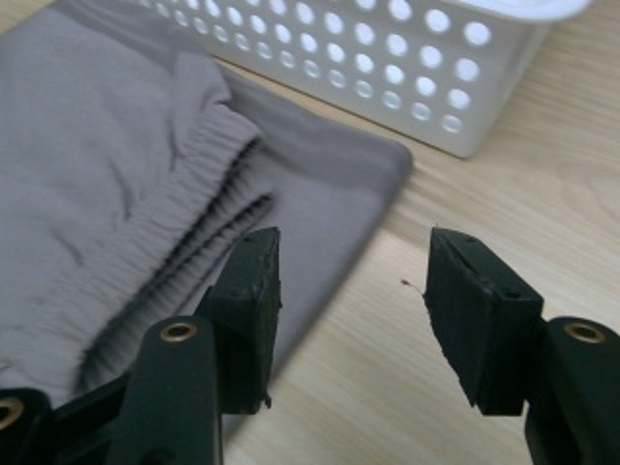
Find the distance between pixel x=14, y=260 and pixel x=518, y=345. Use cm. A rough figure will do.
19 cm
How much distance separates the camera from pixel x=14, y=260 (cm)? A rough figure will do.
18 cm
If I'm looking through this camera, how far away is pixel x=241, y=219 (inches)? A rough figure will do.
7 in
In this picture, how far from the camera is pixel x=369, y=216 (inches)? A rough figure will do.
7 in
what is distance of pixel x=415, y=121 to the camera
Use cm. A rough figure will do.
20 cm
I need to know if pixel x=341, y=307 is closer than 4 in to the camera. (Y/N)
N
